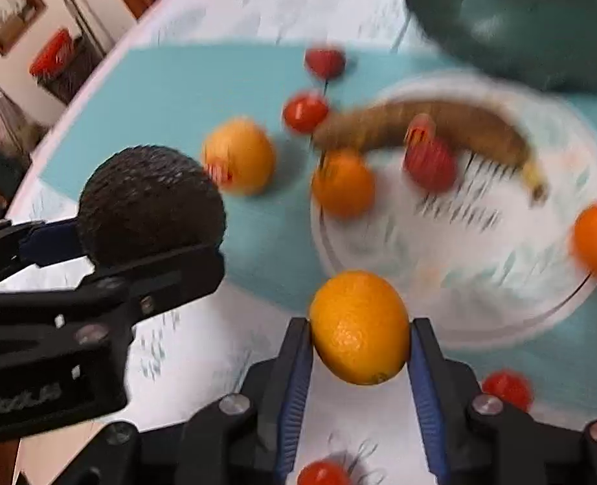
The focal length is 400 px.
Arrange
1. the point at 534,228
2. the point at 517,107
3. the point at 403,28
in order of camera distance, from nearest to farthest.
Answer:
1. the point at 534,228
2. the point at 517,107
3. the point at 403,28

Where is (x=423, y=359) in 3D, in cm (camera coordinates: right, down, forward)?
(3.0, 3.0, 9.2)

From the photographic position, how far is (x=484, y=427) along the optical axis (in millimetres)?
65

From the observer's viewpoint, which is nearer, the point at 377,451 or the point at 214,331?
the point at 377,451

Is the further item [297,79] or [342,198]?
[297,79]

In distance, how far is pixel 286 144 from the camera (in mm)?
300

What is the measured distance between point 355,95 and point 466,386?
0.263 meters

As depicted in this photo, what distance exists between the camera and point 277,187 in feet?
0.939

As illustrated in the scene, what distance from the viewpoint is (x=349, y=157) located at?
0.234 metres

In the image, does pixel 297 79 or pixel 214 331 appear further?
pixel 297 79

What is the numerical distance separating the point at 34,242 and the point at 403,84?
0.273m

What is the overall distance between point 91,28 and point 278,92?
1511 millimetres

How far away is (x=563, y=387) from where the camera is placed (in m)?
0.165

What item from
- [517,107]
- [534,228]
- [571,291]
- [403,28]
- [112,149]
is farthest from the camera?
[112,149]

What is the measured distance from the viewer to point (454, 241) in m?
0.222

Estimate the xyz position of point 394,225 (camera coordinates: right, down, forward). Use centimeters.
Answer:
(6.0, -1.0, 24.0)

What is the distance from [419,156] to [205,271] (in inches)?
5.85

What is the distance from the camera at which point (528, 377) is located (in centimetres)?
17.6

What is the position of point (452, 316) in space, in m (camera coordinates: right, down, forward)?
(0.084, 0.042, 0.206)

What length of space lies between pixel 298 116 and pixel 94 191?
0.580 feet

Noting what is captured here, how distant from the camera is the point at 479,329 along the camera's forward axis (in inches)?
7.74

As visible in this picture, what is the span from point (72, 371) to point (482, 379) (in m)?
0.189

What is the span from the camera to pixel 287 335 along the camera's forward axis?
11.1 centimetres
